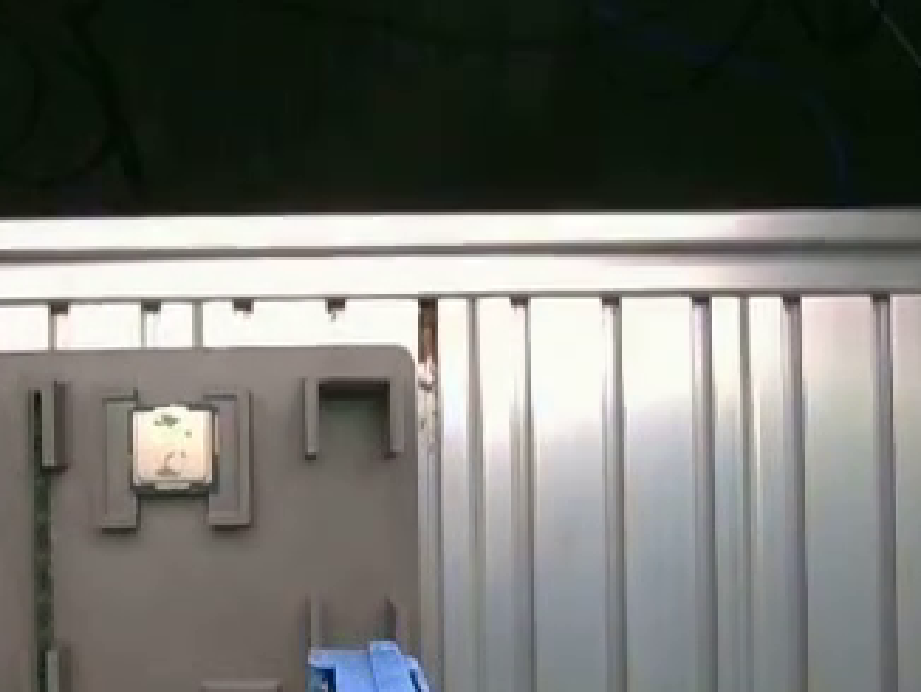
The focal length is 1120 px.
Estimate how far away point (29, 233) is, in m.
0.477
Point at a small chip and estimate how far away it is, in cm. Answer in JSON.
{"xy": [173, 436], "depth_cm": 45.8}
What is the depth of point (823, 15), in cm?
130.8
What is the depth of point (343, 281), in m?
0.479
